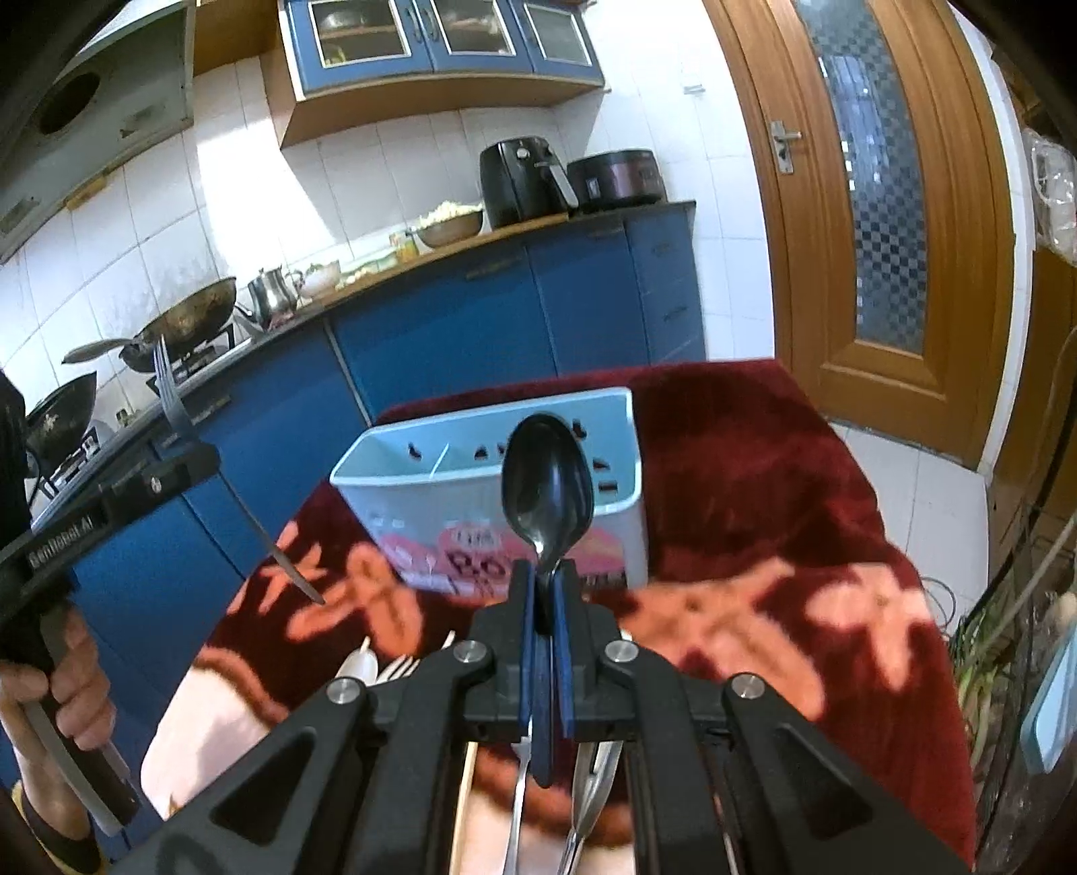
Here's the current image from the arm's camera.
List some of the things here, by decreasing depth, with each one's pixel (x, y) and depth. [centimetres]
wooden door: [586, 282], 99.2 cm
black air fryer: [522, 179], 96.8 cm
brown bowl: [463, 227], 91.9 cm
metal kettle: [274, 293], 83.3 cm
wooden door: [478, 322], 82.5 cm
silver spoon: [361, 664], 22.4 cm
light blue plastic basket: [425, 489], 22.2 cm

